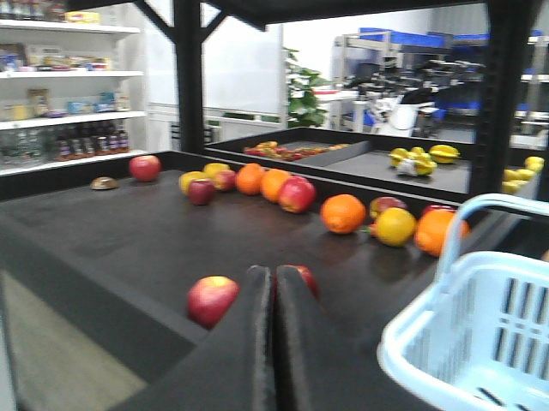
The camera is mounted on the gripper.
- depth reading for the round dark-red apple at (x=146, y=167): 139 cm.
- distance camera to the handle: 38 cm.
- the round dark-red apple at (x=146, y=167) measured width: 10 cm.
